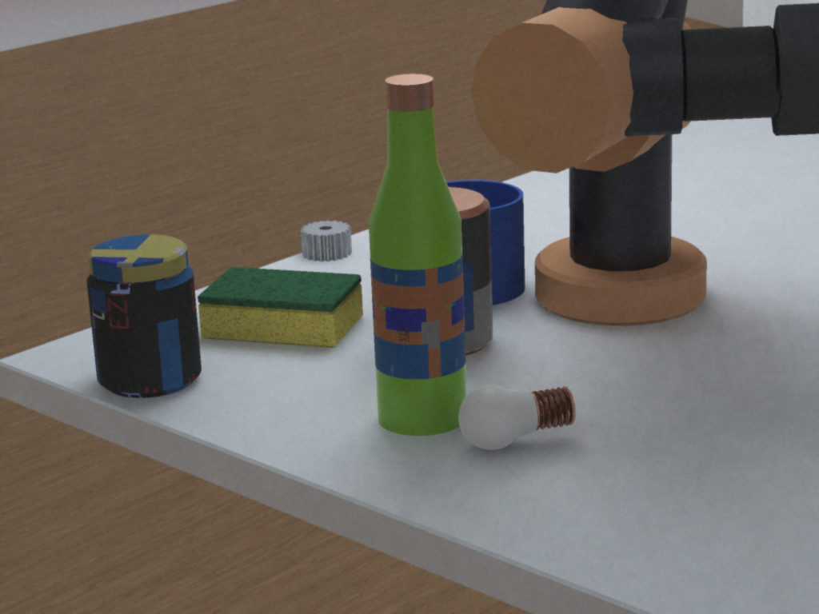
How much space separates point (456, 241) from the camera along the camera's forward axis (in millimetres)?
1166

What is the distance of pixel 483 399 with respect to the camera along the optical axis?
3.779 feet

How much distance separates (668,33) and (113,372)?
0.444 m

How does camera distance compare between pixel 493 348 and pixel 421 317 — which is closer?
pixel 421 317

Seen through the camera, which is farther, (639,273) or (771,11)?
(771,11)

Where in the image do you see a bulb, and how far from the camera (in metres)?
[512, 414], 1.151 metres

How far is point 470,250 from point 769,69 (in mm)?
246

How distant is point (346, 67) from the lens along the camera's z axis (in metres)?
5.935

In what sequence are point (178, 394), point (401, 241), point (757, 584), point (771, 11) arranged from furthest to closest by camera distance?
point (771, 11) → point (178, 394) → point (401, 241) → point (757, 584)

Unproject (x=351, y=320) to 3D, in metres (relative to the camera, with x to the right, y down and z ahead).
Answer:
(-0.044, 0.011, 1.382)

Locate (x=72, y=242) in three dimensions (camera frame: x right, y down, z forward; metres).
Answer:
(-0.790, -0.151, 4.279)

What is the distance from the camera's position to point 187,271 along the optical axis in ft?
4.175

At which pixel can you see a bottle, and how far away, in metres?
(416, 273), 1.157 metres

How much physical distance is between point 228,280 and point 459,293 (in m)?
0.279

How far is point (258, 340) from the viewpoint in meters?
1.365

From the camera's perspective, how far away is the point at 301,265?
1.536 m

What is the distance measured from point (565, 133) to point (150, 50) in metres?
5.264

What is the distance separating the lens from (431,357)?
117.8 centimetres

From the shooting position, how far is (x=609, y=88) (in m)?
1.172
